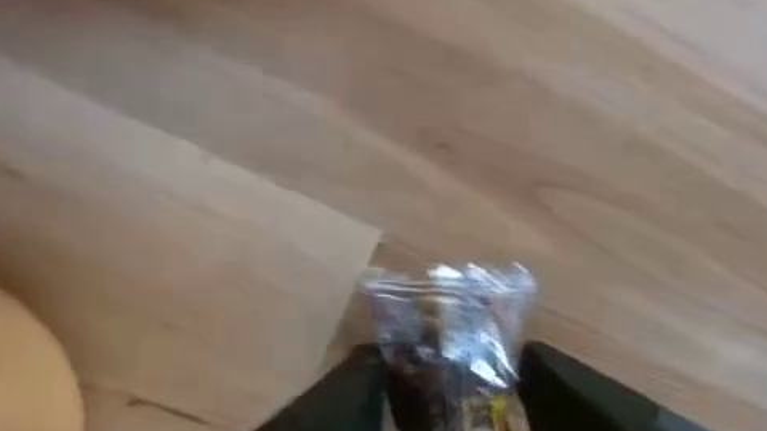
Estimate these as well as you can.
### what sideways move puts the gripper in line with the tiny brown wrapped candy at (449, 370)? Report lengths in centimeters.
0.4 centimetres to the left

